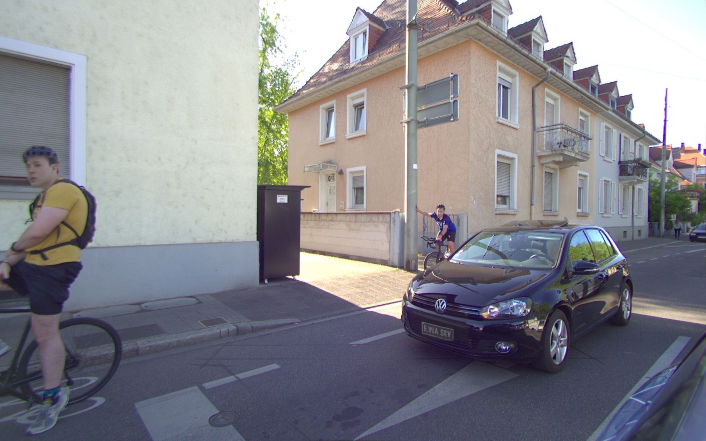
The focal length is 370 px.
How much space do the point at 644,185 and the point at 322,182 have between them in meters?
25.2

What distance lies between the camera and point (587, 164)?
19.3 metres

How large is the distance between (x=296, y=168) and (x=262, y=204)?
1307cm

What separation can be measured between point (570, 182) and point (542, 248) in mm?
13851

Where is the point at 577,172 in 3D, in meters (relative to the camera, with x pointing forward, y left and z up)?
(18.32, -11.52, 2.10)

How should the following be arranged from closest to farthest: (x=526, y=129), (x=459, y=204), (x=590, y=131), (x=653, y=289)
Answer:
1. (x=653, y=289)
2. (x=459, y=204)
3. (x=526, y=129)
4. (x=590, y=131)

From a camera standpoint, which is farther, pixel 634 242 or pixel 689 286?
pixel 634 242

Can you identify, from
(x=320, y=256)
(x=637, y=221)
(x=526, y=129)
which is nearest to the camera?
(x=320, y=256)

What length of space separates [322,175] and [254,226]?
11.6 meters

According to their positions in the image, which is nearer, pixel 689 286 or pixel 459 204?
pixel 689 286

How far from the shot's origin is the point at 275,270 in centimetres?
755

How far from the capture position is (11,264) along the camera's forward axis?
2.69 m

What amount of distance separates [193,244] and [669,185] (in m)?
39.8

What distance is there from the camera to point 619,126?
22648mm

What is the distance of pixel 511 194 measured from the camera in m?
14.4

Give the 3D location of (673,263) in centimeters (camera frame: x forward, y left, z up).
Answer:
(1243, -1106, -156)

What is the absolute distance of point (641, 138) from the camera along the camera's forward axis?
26.3m

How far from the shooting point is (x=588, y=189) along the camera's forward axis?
19717 mm

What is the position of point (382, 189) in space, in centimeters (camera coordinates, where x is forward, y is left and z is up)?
(1520, -143, 108)

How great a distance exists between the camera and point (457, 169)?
40.8 feet

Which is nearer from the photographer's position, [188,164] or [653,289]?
[188,164]

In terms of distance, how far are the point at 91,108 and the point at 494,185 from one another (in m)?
11.9

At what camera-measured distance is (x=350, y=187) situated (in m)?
16.9
